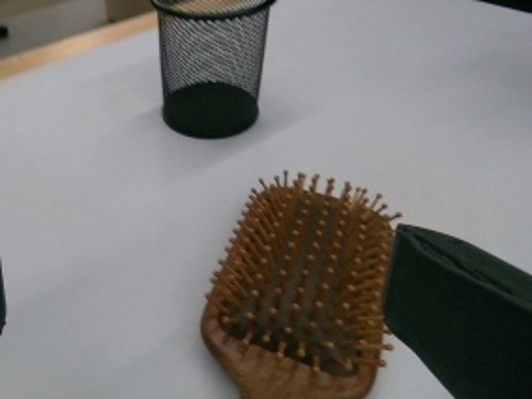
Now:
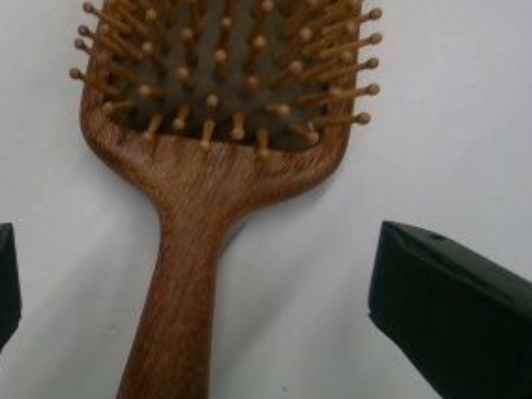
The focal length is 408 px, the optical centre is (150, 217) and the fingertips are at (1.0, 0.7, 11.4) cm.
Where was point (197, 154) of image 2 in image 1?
[272, 362]
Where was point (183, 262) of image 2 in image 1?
out of view
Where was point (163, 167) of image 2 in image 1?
[249, 364]
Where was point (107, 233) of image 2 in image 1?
out of view
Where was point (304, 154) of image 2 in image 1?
[344, 380]
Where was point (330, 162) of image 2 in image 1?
[362, 389]
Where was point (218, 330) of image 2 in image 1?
out of view
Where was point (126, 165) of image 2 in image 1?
[225, 358]
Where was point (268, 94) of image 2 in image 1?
[322, 335]
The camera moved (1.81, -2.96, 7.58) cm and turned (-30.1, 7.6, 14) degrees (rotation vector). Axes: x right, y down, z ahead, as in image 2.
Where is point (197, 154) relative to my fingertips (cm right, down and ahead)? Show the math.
Same point in image 1: (272, 362)
Lens distortion: small
Without the rotation = (272, 362) rotated by (30.1, -7.6, -14) degrees = (216, 116)
Parallax in y = 116 - 154 = -38 px
Pixels from centre = 116 - 217 = -101 px
Depth = (focal length · move down - pixels from centre · move ahead) / parallax = (408 · (-2.96) - (-101) · 7.58) / (-38) = (-1207.68 - (-765.58)) / (-38) = -442.1 / (-38) = 11.6 cm
Right of the camera = (x - centre x) · depth / focal length = (197 - 150) · 11.6 / 408 = 1.3 cm
Down from the camera = (y - centre y) · depth / focal length = (154 - 217) · 11.6 / 408 = -1.8 cm
From the fingertips = (right, down, depth) - fingertips = (1.3, -1.8, 11.6) - (1.0, 0.7, 11.4) = (0.3, -2.5, 0.2) cm
Between the fingers? no
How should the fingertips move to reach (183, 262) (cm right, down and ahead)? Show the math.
Same point in image 1: out of view, so can't triangulate
Depth by eye ≈ 11.5 cm
Right of the camera = (x - centre x) · depth / focal length = (183 - 150) · 11.5 / 408 = 0.9 cm
Down from the camera = (y - centre y) · depth / focal length = (262 - 217) · 11.5 / 408 = 1.3 cm
From the fingertips = (right, down, depth) - fingertips = (0.9, 1.3, 11.5) - (1.0, 0.7, 11.4) = (-0.1, 0.6, 0.1) cm
Between the fingers? yes
